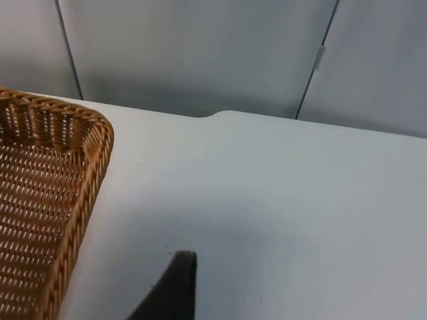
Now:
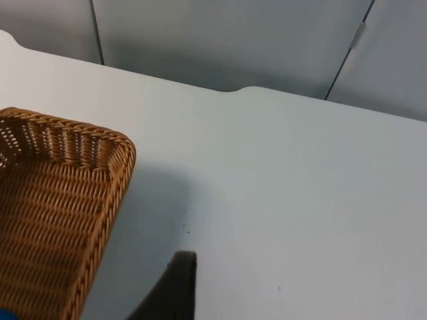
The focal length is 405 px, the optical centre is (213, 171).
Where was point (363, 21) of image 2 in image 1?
[322, 44]
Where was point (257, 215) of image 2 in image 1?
[237, 232]
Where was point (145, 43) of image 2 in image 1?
[121, 78]
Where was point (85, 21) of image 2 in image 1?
[62, 61]
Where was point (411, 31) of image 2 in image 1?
[367, 50]
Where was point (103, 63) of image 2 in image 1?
[82, 98]
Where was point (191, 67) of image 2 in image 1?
[167, 96]
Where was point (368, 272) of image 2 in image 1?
[347, 279]
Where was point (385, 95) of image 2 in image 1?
[351, 110]
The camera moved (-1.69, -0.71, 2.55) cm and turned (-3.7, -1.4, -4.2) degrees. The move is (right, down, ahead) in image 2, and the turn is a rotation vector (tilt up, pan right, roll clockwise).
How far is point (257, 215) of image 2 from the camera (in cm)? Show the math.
Match in image 1: (237, 232)
Lens distortion: small
Without the rotation = (237, 232) rotated by (3.7, 1.4, 4.2) degrees = (243, 208)
Disparity in x = 243 - 257 = -14 px
Pixels from centre = 243 - 213 = 30 px
Depth = (focal length * move right - pixels from centre * move ahead) / disparity = (405 * (-1.69) - 30 * 2.55) / (-14) = (-684.45 - 76.5) / (-14) = -760.95 / (-14) = 54.4 cm
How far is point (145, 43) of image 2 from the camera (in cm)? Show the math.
Match in image 1: (121, 78)
Lens distortion: small
Without the rotation = (121, 78) rotated by (3.7, 1.4, 4.2) degrees = (138, 44)
Disparity in x = 138 - 145 = -7 px, too small to triangulate
Depth: about 68.6 cm
